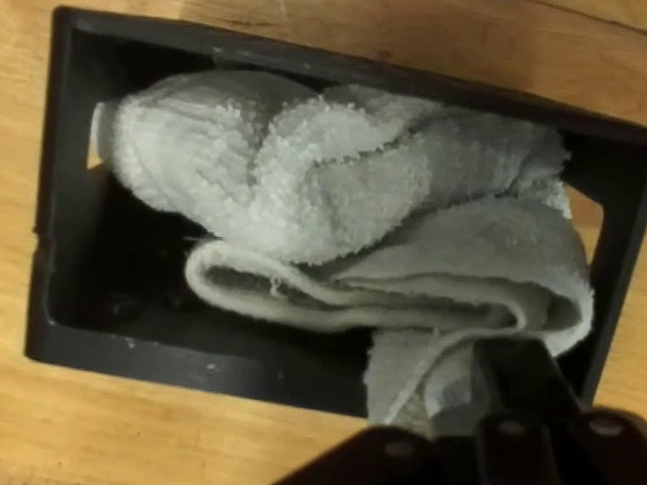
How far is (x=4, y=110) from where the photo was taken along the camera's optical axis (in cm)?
30.8

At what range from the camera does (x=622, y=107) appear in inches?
11.88

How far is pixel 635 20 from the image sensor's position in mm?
294

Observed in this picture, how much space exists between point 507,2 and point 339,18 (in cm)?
6.1

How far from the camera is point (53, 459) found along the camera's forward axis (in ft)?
1.127

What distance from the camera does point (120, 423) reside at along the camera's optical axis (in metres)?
0.339

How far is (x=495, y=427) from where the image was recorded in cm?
12.4

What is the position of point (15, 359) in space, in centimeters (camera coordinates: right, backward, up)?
(-12.5, -33.2, -4.8)

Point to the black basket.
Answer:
(50, 213)

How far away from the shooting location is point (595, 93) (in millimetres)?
301

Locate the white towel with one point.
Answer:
(343, 179)

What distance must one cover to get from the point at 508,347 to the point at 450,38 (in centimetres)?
16.9

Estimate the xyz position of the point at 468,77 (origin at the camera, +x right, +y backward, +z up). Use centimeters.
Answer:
(5.4, -30.0, 6.2)

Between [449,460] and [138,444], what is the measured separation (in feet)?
0.798

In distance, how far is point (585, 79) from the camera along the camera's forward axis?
0.982 ft

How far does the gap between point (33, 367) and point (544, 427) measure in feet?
0.855

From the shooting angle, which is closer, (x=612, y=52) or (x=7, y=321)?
(x=612, y=52)
